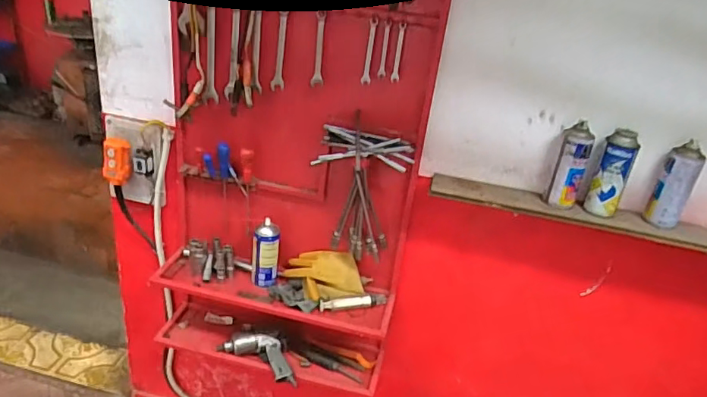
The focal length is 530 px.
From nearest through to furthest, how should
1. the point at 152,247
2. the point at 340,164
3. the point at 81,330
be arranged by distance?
1. the point at 340,164
2. the point at 152,247
3. the point at 81,330

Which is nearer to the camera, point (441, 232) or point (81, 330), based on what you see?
point (441, 232)

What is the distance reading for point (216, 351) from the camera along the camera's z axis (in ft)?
4.459

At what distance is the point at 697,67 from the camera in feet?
3.340

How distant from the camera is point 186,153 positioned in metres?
1.292

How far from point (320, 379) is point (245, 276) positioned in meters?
0.320

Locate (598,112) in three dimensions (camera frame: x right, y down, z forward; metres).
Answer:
(0.492, -0.173, 1.076)

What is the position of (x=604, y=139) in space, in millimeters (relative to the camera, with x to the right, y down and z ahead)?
(502, -118, 1070)

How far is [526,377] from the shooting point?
144.0cm

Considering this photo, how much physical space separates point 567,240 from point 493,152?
27.8 centimetres

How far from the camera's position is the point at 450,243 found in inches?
51.21

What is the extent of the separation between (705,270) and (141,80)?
1.323 m

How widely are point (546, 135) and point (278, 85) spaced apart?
1.889 feet

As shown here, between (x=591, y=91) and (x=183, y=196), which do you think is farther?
(x=183, y=196)

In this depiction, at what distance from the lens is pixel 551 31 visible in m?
1.029

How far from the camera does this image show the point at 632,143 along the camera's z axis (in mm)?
1041

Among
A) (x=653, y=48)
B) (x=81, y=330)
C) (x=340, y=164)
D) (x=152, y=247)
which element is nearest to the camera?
(x=653, y=48)

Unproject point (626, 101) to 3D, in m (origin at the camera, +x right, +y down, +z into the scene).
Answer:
(0.543, -0.192, 1.062)

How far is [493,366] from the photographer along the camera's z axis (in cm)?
144.4

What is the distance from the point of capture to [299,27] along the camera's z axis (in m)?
1.099

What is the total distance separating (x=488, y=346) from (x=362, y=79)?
79.0 cm

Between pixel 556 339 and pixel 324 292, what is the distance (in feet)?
2.012
